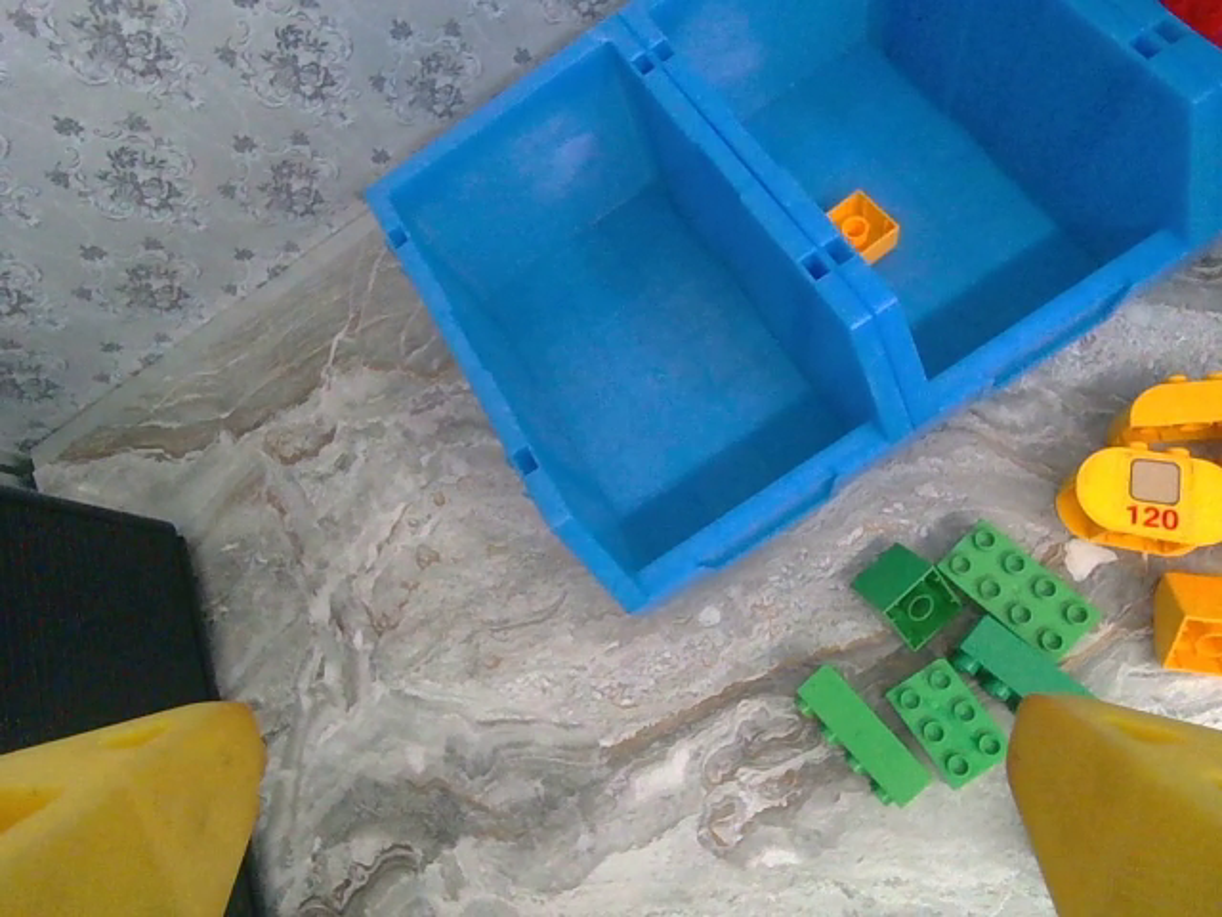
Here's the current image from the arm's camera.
Does a rightward nudge carry the green brick seen at (986, 564) toward the centre or away from the centre of the image?
=> Away from the centre.
If the picture loses rows of pixels from its bottom, does the green brick seen at (986, 564) outlast the green lego seen at (875, 753)?
=> Yes.
